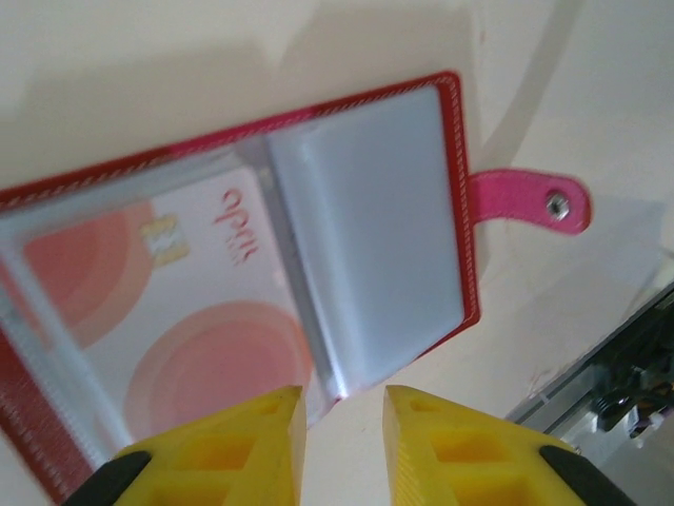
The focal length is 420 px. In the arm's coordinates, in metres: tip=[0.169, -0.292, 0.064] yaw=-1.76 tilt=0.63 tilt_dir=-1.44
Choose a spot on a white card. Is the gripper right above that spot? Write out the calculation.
White card: at (191, 306)
Going straight down, the gripper lands at: (271, 343)
Gap right in the image: about -0.022 m
Gap up in the image: about 0.018 m
Image right, in the arm's axes = (cos(yaw), sin(yaw)) = (cos(-1.76), sin(-1.76)) = (-0.188, -0.982)
Image up, in the arm's axes = (-sin(yaw), cos(yaw)) = (0.982, -0.188)
Move = gap right * image right + gap up * image up = -0.022 * (-0.188, -0.982) + 0.018 * (0.982, -0.188) = (0.022, 0.018) m
Goal = tip + move = (0.169, -0.292) + (0.022, 0.018) = (0.191, -0.274) m
Distance to move = sqrt(0.022^2 + 0.018^2) = 0.028 m
Lined up (within 0.02 m)? 0.028 >= 0.02, so no
